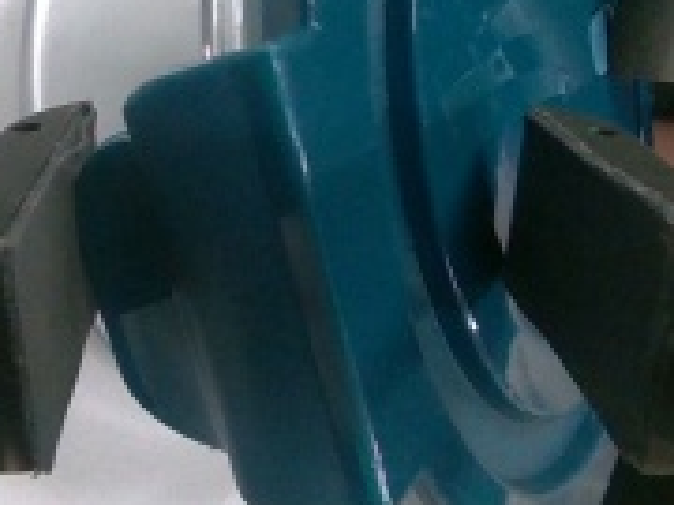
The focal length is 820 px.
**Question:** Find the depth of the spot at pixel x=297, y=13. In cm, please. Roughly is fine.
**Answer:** About 9 cm

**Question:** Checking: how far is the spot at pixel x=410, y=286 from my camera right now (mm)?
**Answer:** About 100 mm

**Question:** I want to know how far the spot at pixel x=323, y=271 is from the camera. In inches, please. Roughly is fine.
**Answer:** About 3 in

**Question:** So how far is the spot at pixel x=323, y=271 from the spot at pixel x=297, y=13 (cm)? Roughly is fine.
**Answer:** About 3 cm

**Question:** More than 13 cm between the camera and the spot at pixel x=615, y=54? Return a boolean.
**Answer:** True

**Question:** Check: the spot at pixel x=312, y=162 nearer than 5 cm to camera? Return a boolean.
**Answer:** False

